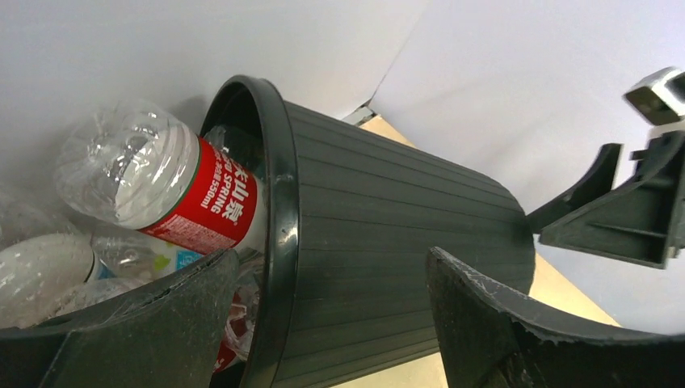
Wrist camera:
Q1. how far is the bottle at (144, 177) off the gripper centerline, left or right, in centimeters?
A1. left: 9.3 cm

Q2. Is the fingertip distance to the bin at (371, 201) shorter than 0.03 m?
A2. no

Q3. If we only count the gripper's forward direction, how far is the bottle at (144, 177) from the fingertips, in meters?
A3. 0.040 m

